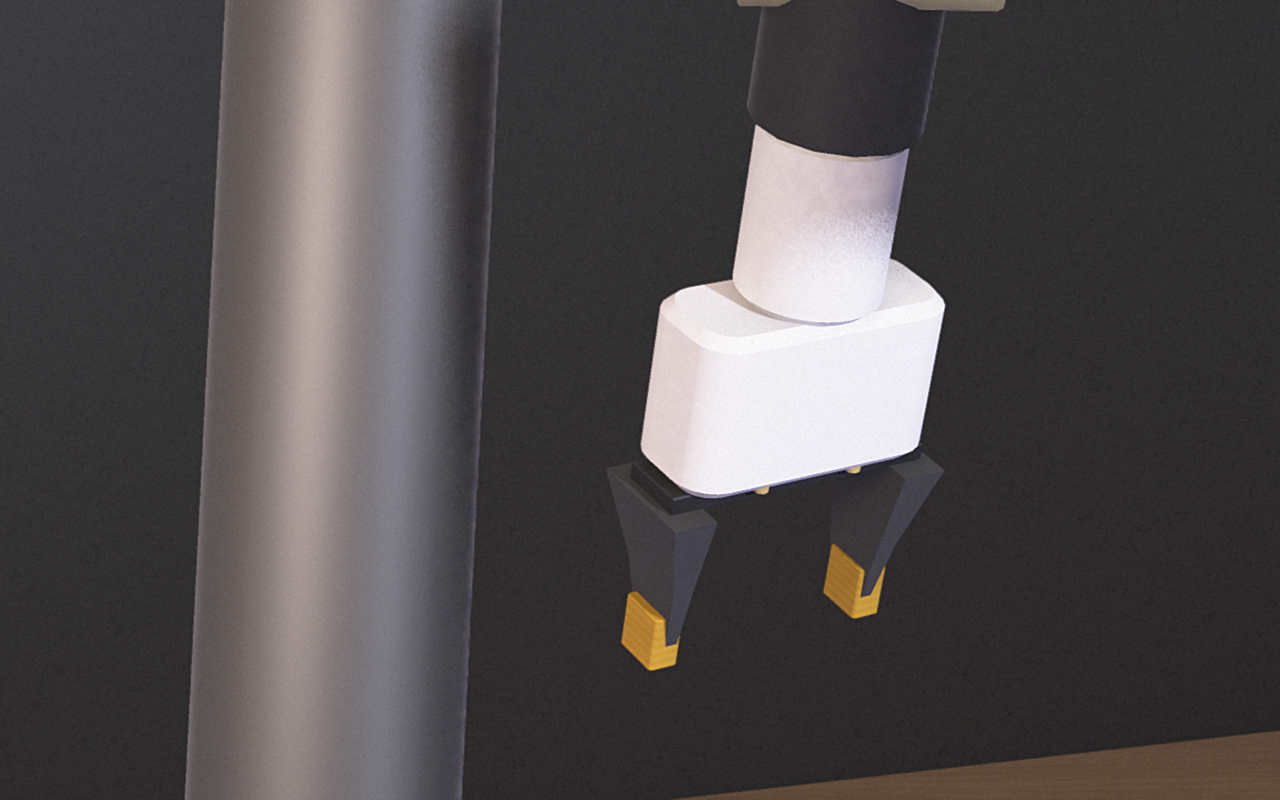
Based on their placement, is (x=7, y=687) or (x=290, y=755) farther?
(x=7, y=687)

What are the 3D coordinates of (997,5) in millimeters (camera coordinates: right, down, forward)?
(98, -108, 861)

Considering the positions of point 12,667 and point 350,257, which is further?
point 12,667

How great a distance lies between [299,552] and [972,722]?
412.2 centimetres

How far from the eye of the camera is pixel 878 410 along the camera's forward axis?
3.095 feet

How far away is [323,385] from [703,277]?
3.786 metres

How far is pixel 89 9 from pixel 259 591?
3.496m

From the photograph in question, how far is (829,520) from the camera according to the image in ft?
14.694

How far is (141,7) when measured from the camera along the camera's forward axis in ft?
13.084

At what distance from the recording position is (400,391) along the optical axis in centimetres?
56.6

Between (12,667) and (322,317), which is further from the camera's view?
(12,667)

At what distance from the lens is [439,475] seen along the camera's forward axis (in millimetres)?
572

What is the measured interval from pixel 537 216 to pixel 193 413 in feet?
1.751

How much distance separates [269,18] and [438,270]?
0.179 feet

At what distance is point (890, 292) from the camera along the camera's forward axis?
940 millimetres

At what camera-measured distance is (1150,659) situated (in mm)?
4721

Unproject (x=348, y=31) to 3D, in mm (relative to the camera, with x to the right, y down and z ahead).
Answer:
(-52, -66, 562)

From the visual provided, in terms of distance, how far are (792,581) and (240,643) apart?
3923 mm

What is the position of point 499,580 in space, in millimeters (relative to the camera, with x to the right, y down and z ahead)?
(-192, 247, 4304)

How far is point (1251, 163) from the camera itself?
4.642m

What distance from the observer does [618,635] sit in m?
4.385
